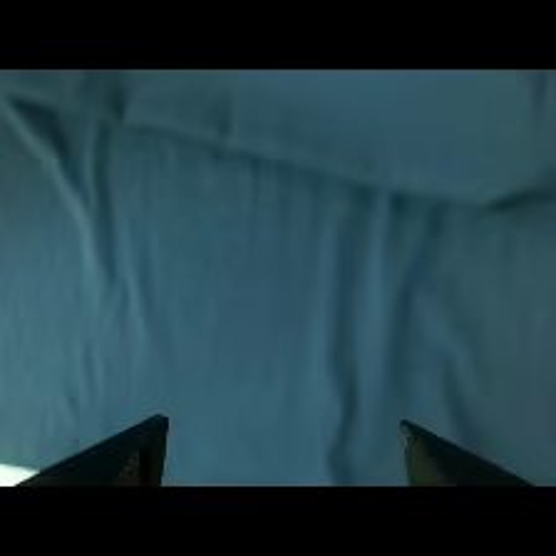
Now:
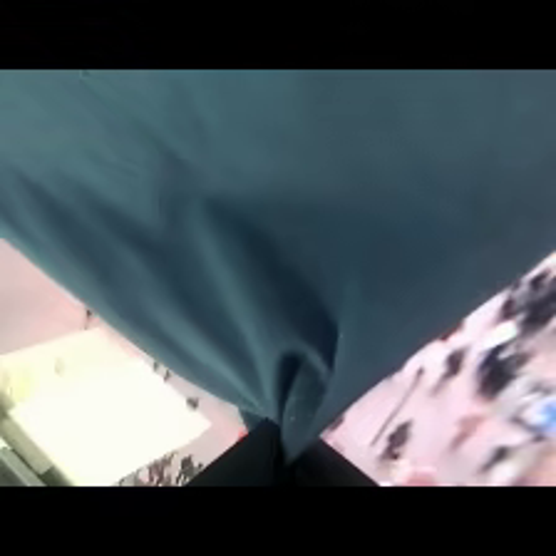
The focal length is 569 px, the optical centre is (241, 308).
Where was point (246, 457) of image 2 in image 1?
on the gripper
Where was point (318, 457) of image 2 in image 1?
on the gripper
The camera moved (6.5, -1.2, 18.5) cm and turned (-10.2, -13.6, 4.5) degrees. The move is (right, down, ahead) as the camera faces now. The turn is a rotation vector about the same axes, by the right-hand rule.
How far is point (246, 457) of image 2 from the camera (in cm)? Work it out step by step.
In image 1: it moves with the camera, so can't triangulate
Estimated depth ≈ 12.8 cm
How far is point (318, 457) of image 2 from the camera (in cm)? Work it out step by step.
In image 1: it moves with the camera, so can't triangulate
Estimated depth ≈ 12.8 cm
